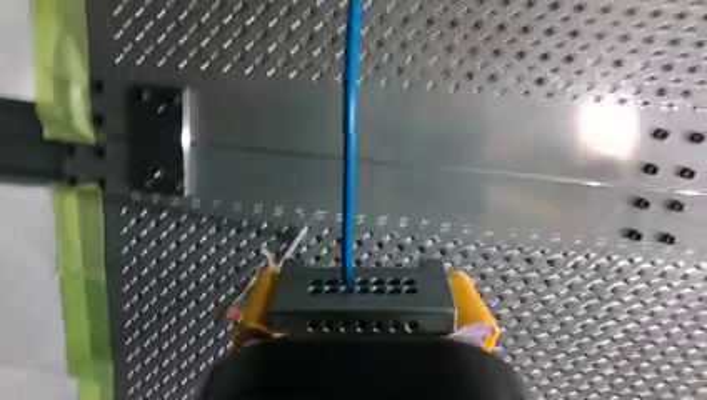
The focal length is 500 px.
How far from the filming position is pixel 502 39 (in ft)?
1.379

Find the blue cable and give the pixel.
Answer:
(350,125)

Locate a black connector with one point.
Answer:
(362, 305)

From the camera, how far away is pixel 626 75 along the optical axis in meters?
0.420

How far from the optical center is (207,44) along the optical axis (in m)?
0.444

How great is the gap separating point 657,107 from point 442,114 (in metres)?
0.178

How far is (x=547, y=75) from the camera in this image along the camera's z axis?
1.394 feet

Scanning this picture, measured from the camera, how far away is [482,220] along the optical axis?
0.464 meters

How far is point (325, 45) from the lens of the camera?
435mm

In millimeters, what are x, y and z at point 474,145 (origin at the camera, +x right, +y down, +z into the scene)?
(106, -61, 446)

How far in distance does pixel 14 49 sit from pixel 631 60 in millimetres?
541

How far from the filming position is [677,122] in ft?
1.395

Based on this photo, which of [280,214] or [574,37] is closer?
[574,37]

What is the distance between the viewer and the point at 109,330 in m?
0.530

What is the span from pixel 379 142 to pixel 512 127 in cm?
11.7

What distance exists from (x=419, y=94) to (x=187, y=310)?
31.7cm

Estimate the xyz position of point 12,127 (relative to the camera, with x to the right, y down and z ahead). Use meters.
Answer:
(-0.333, -0.084, 0.488)

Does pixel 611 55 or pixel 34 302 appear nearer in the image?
pixel 611 55

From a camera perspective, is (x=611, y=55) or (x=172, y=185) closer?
(x=611, y=55)
